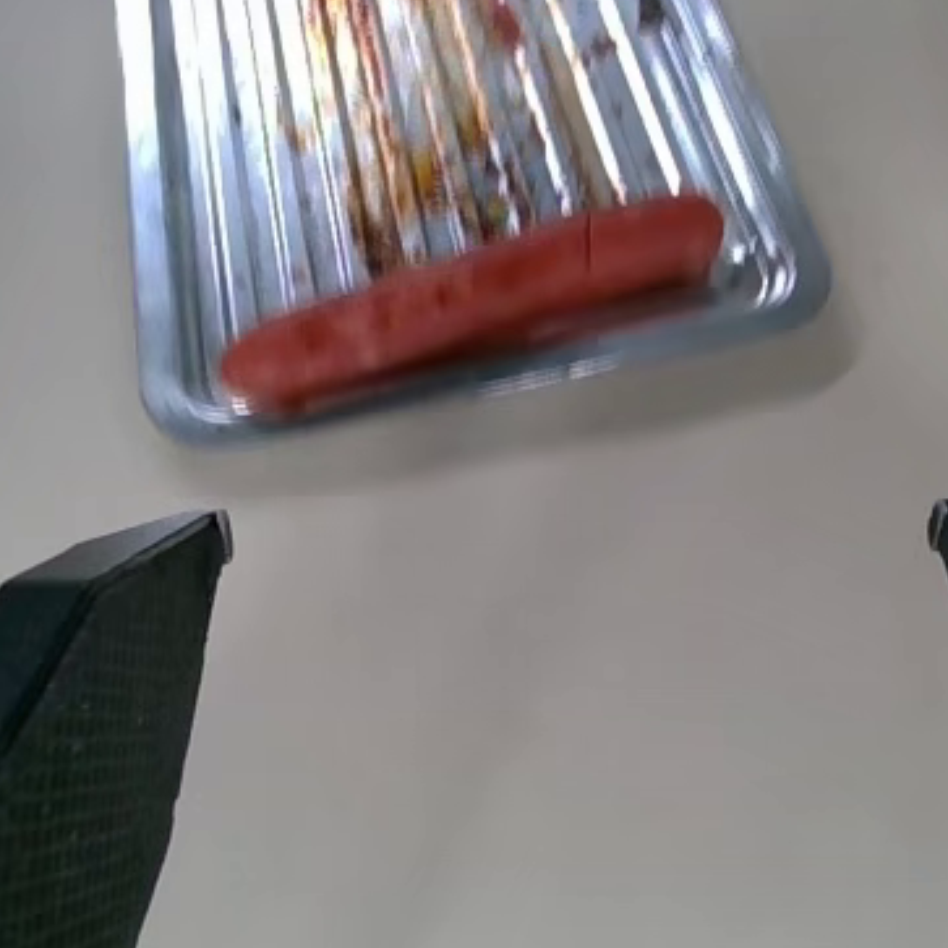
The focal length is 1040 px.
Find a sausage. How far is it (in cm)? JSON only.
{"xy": [479, 299], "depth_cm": 20.4}
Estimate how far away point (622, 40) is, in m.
0.254
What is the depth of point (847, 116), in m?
0.247
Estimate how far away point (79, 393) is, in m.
0.221
